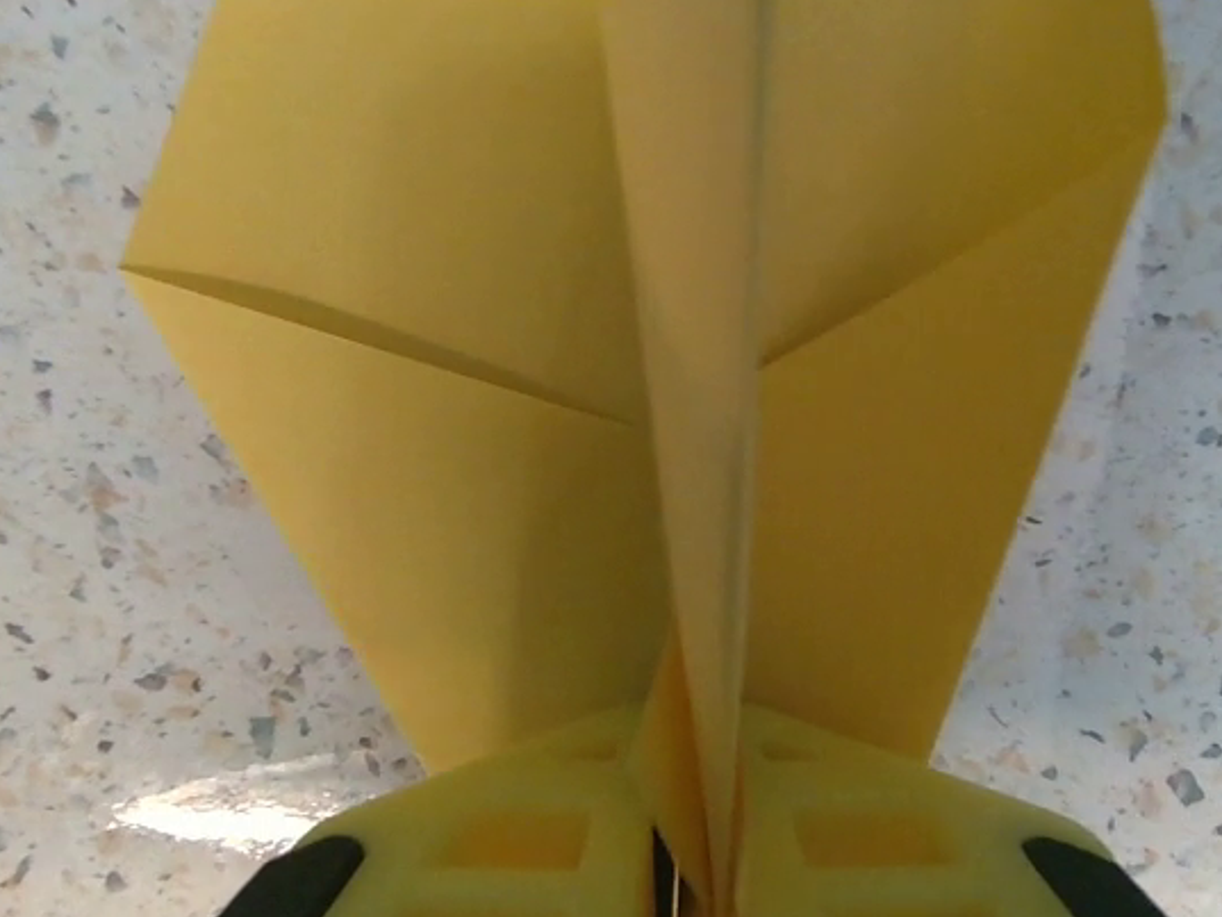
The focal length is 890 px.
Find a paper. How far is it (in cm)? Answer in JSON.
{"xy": [547, 146], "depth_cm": 8.1}
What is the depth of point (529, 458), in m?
0.09
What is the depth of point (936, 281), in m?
0.09
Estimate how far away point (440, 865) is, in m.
0.07
